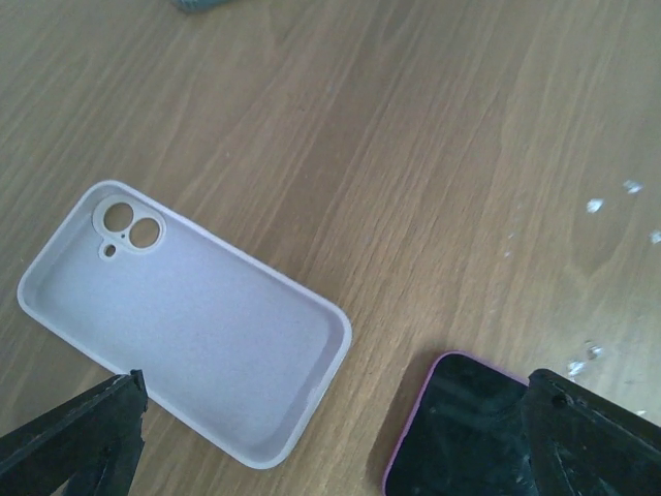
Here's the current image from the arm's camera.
Of point (186, 279) and point (404, 446), the lower depth value goes to point (404, 446).
Between point (584, 142) and point (33, 35), the one that lies farther from the camera is point (33, 35).
Point (428, 367) has a depth from the camera of 18.3 cm.
Along the camera's viewing axis, point (29, 333) is 19.6 cm out.
A string stretched from point (186, 279) to point (33, 35) would measure 18.9 cm.
Point (428, 367) lies at a distance from point (29, 333) of about 19.2 cm.
Relative to the camera, point (495, 31) sits at a depth of 23.0 cm.
Measured point to point, point (584, 142) and point (404, 446) are 17.6 cm apart.
